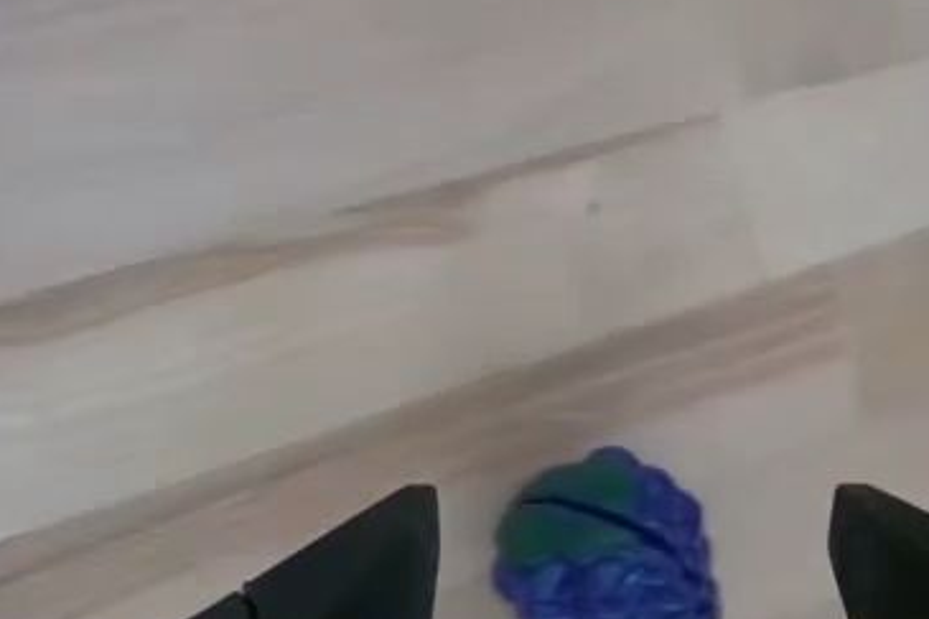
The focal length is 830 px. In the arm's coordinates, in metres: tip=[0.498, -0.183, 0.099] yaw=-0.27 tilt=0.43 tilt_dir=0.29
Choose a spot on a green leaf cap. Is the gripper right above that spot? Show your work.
Green leaf cap: at (553, 513)
Spot straight below the gripper: (463, 417)
Gap right in the image ≈ 0.015 m
Gap up in the image ≈ -0.019 m
Image right, in the arm's axes = (cos(yaw), sin(yaw)) = (cos(-0.27), sin(-0.27)) = (0.964, -0.267)
Image up, in the arm's axes = (-sin(yaw), cos(yaw)) = (0.267, 0.964)
Move = gap right × image right + gap up × image up = 0.015 × (0.964, -0.267) + (-0.019) × (0.267, 0.964) = (0.009, -0.022) m
New position = tip + move = (0.498, -0.183) + (0.009, -0.022) = (0.507, -0.205) m
Distance to move = √(0.009² + (-0.022)²) = 0.024 m
Lined up (within 0.02 m)? 0.024 ≥ 0.02, so no
